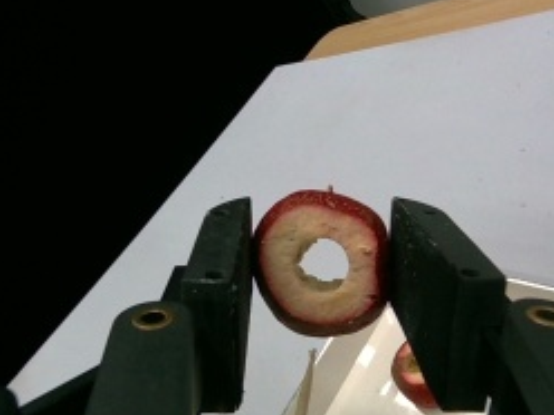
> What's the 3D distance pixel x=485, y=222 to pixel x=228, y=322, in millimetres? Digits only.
216
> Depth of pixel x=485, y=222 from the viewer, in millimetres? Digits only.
253
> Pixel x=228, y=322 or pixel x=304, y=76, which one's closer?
pixel x=228, y=322
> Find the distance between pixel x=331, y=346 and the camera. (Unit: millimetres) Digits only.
241
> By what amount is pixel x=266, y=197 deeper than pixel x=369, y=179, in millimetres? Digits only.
68
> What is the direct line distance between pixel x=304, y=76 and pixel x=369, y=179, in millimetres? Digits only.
226
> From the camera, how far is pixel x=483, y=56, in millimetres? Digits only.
350
